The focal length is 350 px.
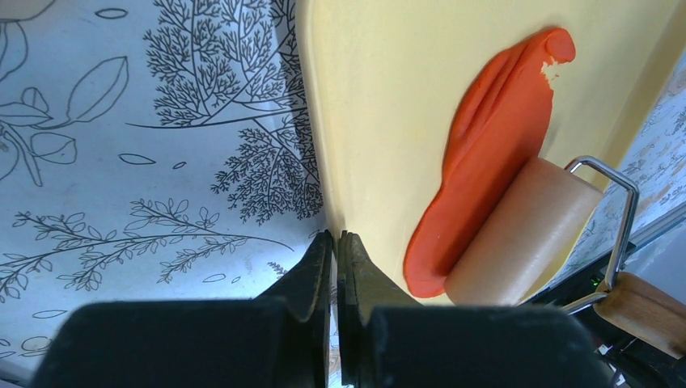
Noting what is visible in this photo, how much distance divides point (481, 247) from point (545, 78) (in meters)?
0.093

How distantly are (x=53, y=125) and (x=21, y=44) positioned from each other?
0.018 meters

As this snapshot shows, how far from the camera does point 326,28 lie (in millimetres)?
101

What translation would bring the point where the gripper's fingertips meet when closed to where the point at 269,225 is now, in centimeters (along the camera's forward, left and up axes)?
(-1.3, 2.7, 0.8)

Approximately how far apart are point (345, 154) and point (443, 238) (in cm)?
9.5

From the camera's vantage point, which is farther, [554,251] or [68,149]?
[554,251]

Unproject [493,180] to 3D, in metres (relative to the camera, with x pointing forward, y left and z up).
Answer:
(0.188, -0.081, 0.009)

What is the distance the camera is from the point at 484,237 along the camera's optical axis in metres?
0.198

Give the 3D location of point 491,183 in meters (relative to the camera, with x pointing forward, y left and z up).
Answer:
(0.188, -0.079, 0.008)

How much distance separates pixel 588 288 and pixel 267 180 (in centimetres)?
46.0

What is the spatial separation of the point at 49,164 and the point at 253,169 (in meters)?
0.054

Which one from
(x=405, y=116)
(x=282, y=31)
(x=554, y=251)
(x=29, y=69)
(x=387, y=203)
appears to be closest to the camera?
(x=29, y=69)

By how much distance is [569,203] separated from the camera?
170 millimetres

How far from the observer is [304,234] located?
0.149 meters

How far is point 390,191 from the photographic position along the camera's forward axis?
0.155 m

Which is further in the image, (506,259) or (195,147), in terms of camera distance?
(506,259)

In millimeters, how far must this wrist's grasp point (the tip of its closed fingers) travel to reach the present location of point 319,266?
49

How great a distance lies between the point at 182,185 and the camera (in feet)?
0.358

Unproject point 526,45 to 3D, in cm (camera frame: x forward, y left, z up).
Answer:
(14.8, -7.8, 6.5)

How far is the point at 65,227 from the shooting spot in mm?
99

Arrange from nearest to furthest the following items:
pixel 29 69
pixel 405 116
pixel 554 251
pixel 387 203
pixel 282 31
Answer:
pixel 29 69 → pixel 282 31 → pixel 405 116 → pixel 387 203 → pixel 554 251

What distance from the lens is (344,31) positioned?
4.10 inches

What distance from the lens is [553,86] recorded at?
0.571 ft

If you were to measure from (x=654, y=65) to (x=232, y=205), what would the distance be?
0.262 metres

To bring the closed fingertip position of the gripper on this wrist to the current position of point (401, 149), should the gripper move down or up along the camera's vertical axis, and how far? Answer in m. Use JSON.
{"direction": "up", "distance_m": 0.038}

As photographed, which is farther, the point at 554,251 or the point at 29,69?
the point at 554,251

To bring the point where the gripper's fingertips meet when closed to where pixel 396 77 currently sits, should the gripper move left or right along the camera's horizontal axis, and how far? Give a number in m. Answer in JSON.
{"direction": "right", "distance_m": 0.021}
